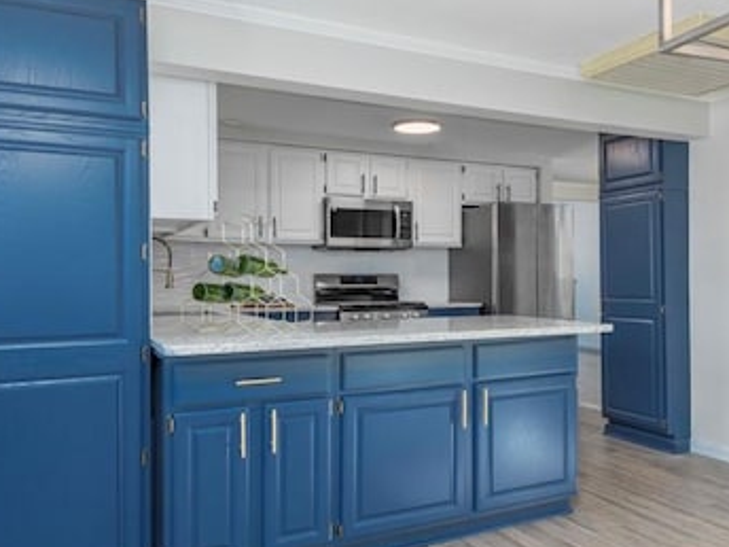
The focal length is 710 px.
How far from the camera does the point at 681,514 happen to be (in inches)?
135

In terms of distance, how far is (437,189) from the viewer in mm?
6232

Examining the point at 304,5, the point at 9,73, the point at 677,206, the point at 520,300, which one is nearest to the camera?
the point at 9,73

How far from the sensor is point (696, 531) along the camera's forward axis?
3218 millimetres

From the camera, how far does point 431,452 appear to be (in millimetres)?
3101

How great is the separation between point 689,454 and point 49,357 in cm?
385

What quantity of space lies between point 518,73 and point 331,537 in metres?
2.42

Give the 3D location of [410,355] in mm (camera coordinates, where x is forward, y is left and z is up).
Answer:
(3046, -200, -344)

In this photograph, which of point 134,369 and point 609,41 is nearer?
point 134,369

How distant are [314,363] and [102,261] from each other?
87 centimetres

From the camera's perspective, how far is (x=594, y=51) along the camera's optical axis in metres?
3.56

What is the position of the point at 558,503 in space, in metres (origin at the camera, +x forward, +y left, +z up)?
(3.43, -0.94, -1.11)

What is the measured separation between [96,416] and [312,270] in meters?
3.50

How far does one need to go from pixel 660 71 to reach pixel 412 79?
4.30ft

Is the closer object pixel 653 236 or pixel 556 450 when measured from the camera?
pixel 556 450

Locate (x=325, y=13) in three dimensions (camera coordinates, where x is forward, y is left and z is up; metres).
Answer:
(3.11, 0.17, 1.14)

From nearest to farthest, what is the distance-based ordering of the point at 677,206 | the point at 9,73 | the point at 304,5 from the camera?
the point at 9,73
the point at 304,5
the point at 677,206

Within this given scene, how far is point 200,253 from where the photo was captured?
549 cm

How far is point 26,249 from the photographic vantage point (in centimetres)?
254

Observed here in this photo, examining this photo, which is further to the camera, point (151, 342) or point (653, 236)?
point (653, 236)

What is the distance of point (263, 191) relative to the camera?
217 inches

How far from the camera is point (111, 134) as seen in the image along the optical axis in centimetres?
264

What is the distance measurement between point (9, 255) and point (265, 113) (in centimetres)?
273
